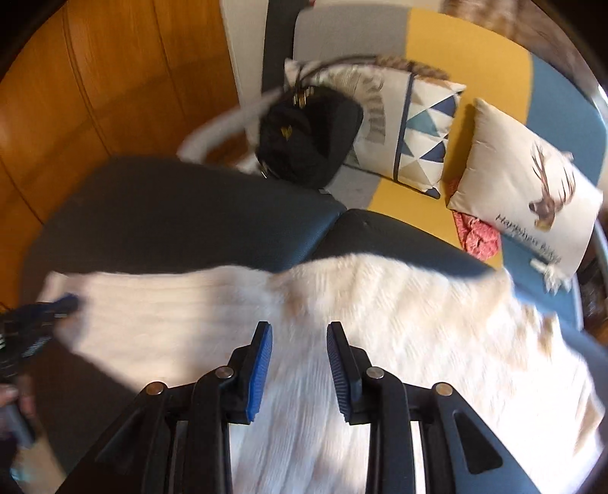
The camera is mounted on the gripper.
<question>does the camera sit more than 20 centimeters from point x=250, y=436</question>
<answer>No.</answer>
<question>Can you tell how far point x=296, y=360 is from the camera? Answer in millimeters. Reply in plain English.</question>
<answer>The depth of point x=296, y=360 is 145 millimeters.</answer>
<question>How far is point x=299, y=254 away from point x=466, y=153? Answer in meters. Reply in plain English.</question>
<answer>The direct distance between point x=299, y=254 and point x=466, y=153 works out to 0.573 meters.</answer>
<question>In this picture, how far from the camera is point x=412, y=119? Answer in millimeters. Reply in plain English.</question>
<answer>Relative to the camera, point x=412, y=119 sits at a depth of 430 millimeters.</answer>
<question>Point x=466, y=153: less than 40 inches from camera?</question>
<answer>Yes.</answer>
